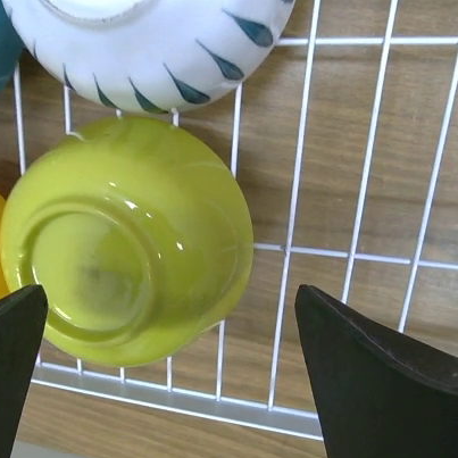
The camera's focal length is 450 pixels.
Prompt: How far is the white bowl at pixel 143,36 from the end of the gripper fingers?
Response: 0.083 meters.

Prompt: How far is the lime green bowl at pixel 128,221 from the end of the gripper fingers?
Response: 0.030 meters.

